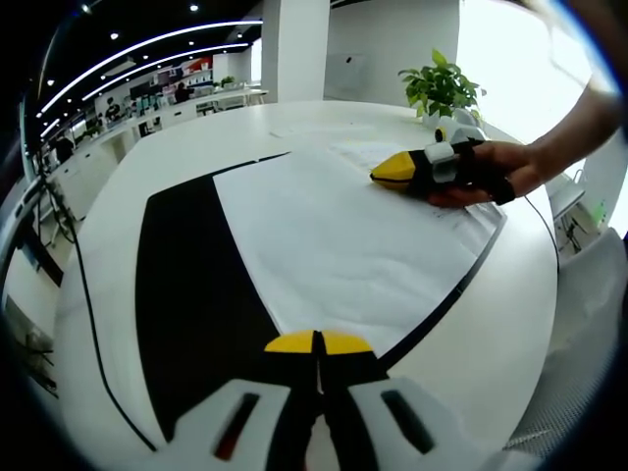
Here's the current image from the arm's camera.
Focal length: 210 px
The distance from the camera to point (449,320) is 12.7 centimeters.
Point (427,100) appears at a camera distance of 60.9 centimeters.
Measured from the camera, the closer of point (393,92) and point (368,116) is point (368,116).
The camera sees point (304,243) at a depth of 17.8 centimeters.
